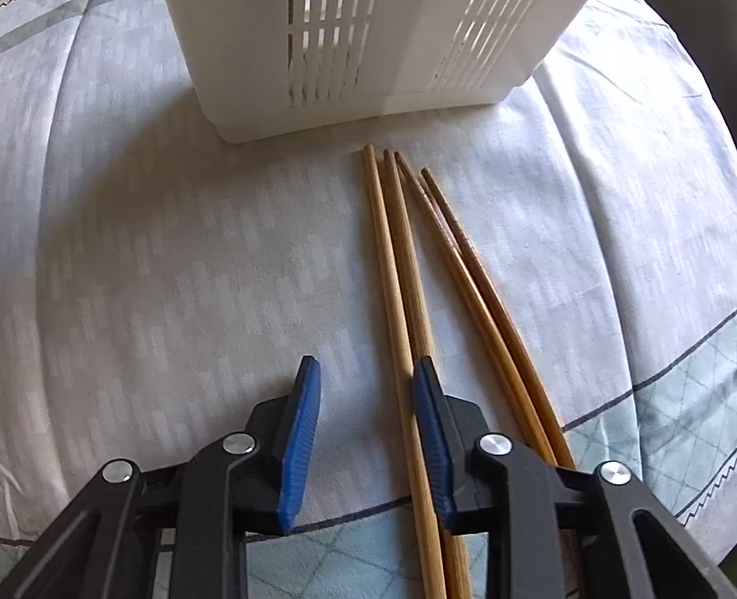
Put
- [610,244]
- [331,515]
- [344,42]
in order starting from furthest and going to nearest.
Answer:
1. [610,244]
2. [331,515]
3. [344,42]

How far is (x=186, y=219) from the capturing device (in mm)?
133

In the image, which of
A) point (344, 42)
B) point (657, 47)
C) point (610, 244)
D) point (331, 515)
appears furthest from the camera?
point (657, 47)

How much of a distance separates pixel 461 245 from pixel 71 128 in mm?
177

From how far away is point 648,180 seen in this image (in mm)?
171

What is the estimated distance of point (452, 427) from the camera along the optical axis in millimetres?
88

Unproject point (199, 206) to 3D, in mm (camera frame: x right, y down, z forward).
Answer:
(-62, -33, 134)

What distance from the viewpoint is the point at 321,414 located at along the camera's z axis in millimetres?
129

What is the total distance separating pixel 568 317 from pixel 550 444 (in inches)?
2.02

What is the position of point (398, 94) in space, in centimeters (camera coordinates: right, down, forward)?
(1.1, -7.6, 13.5)

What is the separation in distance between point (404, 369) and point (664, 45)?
1.084 ft

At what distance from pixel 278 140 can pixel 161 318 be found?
79mm

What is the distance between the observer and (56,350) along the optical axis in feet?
0.38

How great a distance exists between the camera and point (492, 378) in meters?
0.14

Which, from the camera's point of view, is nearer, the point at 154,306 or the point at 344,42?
the point at 344,42

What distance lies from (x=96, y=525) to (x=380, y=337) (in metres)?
0.10

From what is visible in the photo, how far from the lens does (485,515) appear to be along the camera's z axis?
0.223 ft

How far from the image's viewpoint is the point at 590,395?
144mm

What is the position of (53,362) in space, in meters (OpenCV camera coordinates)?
(-0.118, 0.026, 0.115)

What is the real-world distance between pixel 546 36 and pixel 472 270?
0.309 feet

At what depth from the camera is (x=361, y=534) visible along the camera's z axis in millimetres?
123

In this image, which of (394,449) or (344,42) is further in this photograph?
(394,449)
